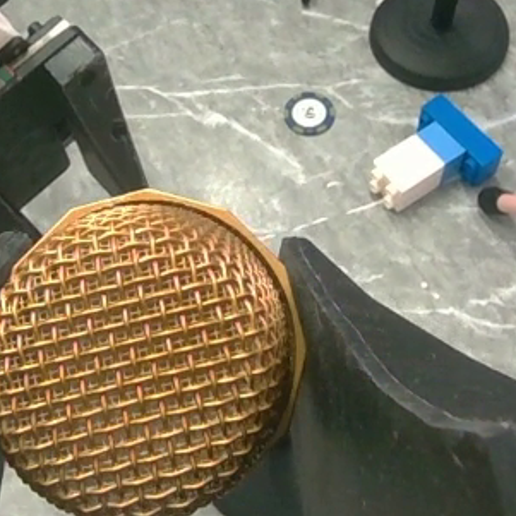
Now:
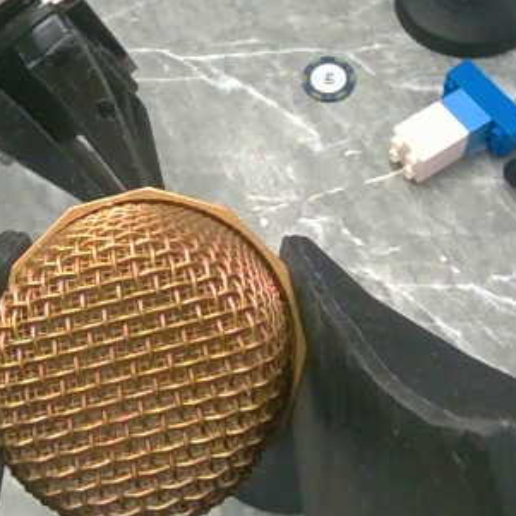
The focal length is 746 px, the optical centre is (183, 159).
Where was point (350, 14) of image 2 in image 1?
[328, 50]
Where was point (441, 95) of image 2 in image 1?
[417, 127]
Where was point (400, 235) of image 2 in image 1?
[382, 263]
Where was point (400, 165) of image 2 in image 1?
[380, 195]
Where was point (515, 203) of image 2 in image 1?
[489, 230]
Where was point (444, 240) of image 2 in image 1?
[424, 267]
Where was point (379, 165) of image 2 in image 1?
[360, 196]
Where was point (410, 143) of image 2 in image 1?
[389, 174]
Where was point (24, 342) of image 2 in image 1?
moved
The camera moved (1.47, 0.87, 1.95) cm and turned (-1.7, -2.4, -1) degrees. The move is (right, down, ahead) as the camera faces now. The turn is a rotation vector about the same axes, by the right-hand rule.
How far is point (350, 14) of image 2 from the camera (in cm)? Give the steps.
Match in image 1: (328, 50)
Lens distortion: small
Corrected for the turn = (328, 50) rotated by (1.7, 2.4, 1) degrees = (364, 29)
Disparity in y = 29 - 14 = 15 px
Pixels from centre = 29 - 159 = -130 px
Depth = (focal length · move down - pixels from centre · move ahead) / disparity = (746 · 0.87 - (-130) · 1.95) / 15 = (649.02 - (-253.5)) / 15 = 902.52 / 15 = 60.2 cm
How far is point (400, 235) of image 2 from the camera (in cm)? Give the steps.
Match in image 1: (382, 263)
Lens distortion: small
Corrected for the turn = (382, 263) rotated by (1.7, 2.4, 1) degrees = (413, 245)
Disparity in x = 413 - 400 = 13 px
Pixels from centre = 413 - 183 = 230 px
Depth = (focal length · move right - pixels from centre · move ahead) / disparity = (746 · 1.47 - 230 · 1.95) / 13 = (1096.62 - 448.5) / 13 = 648.12 / 13 = 49.9 cm
